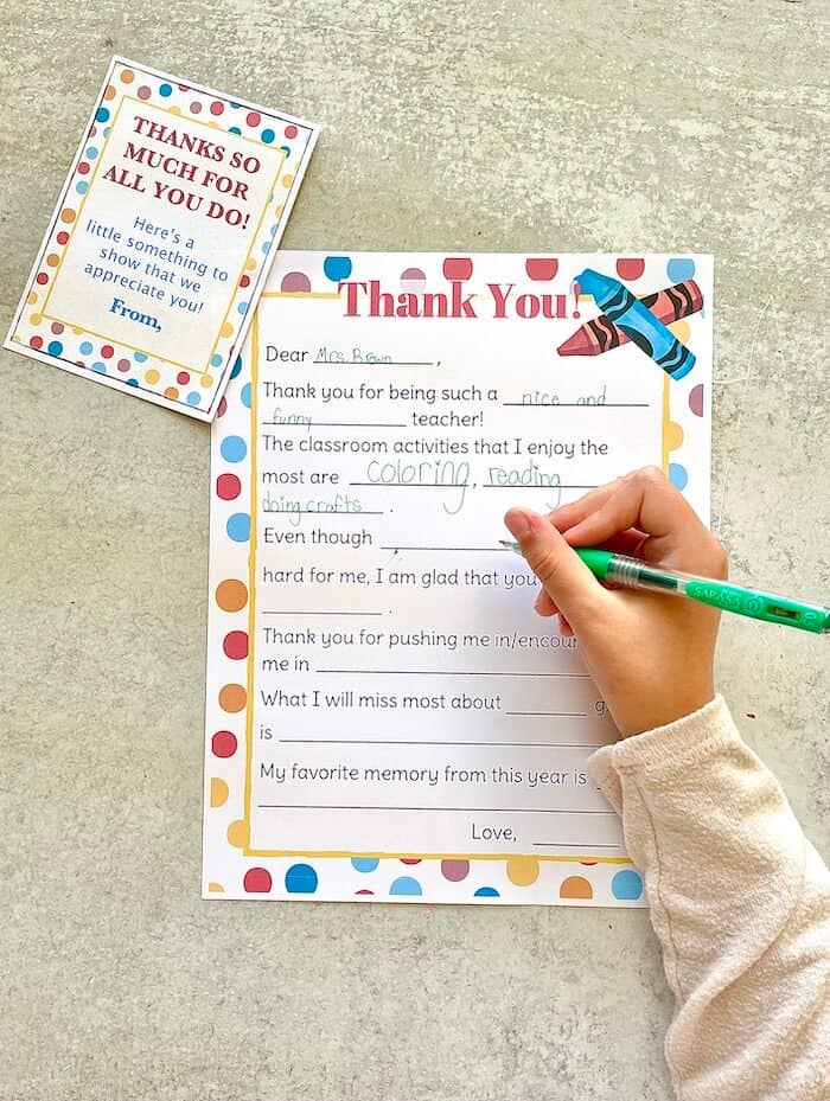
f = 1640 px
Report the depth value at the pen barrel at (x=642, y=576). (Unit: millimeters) 2744 millimeters
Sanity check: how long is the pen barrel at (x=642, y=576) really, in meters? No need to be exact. 0.13 meters
